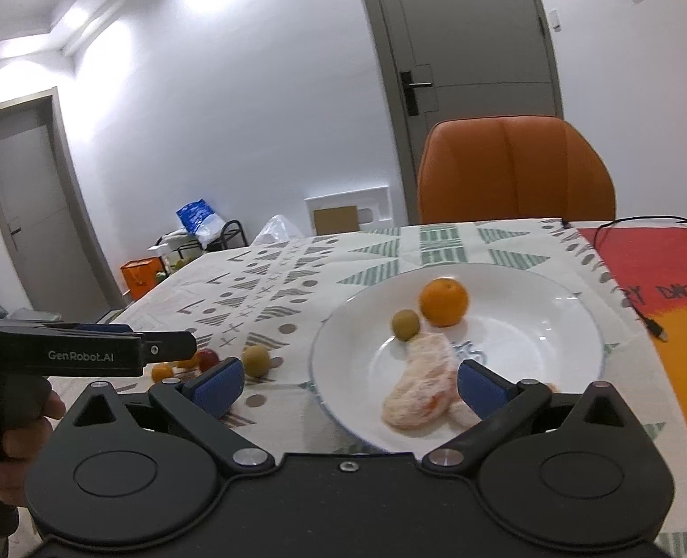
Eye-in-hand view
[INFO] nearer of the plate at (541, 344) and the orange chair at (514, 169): The plate
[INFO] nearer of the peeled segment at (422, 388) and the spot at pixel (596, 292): The peeled segment at (422, 388)
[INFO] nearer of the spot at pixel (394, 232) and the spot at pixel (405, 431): The spot at pixel (405, 431)
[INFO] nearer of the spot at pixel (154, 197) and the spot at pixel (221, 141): The spot at pixel (221, 141)
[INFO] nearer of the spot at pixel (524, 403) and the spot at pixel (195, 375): The spot at pixel (524, 403)
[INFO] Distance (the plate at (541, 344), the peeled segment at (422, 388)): 104 mm
